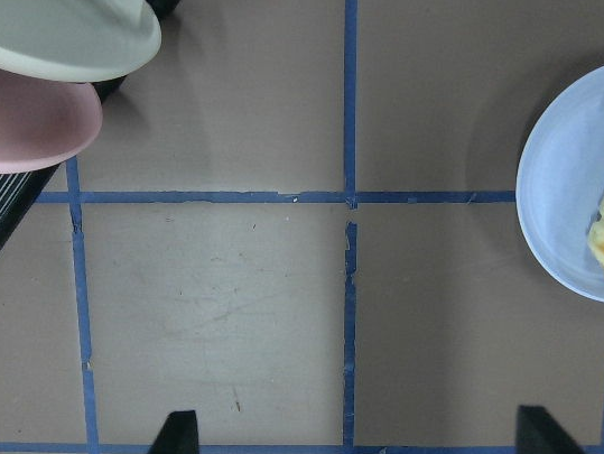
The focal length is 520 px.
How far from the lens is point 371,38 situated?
1.410ft

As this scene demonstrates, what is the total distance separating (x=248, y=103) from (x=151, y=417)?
0.303 meters

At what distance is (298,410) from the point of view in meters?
0.483

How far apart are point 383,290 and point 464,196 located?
108 millimetres

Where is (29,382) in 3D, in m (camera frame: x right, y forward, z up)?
(-0.254, 0.487, -0.146)

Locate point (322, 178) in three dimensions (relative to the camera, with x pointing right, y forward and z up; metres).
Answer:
(0.017, 0.449, 0.042)

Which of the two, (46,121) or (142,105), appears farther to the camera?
(142,105)

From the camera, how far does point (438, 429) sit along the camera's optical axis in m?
0.482

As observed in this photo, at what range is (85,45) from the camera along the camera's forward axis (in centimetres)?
32.3

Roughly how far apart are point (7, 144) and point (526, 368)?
453 mm

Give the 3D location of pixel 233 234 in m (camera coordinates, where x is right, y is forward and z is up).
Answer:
(-0.060, 0.459, -0.007)

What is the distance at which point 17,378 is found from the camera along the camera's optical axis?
0.487 meters

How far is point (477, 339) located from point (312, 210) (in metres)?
0.191

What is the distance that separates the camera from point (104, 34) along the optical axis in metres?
0.347

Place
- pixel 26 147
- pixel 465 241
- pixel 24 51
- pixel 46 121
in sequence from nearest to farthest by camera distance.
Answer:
pixel 24 51
pixel 26 147
pixel 46 121
pixel 465 241

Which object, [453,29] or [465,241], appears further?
[465,241]

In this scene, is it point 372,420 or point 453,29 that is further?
point 372,420

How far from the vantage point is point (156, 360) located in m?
0.480

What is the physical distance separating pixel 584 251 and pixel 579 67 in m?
0.156

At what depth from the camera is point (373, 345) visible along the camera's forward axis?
1.547 feet

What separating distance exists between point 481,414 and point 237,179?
0.311 meters

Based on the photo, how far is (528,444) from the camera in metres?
0.135

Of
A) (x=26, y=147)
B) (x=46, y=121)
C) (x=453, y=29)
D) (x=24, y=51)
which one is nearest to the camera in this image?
(x=24, y=51)
